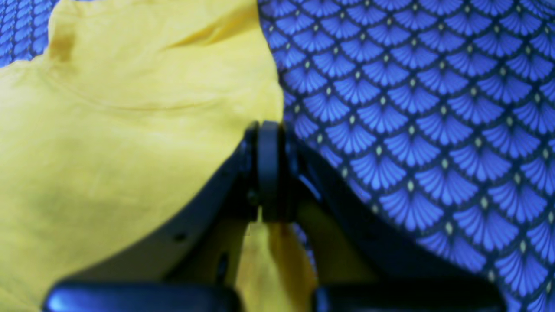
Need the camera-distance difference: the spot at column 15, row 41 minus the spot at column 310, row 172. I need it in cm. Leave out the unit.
14.9
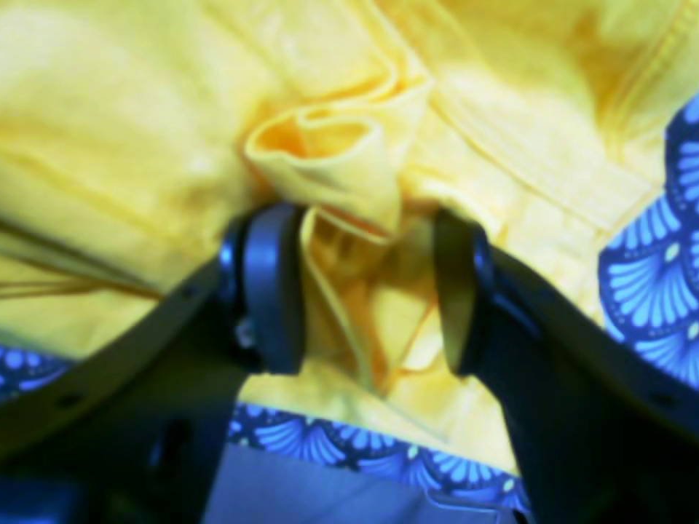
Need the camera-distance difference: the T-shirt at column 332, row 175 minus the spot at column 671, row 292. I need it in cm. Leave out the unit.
-2.7
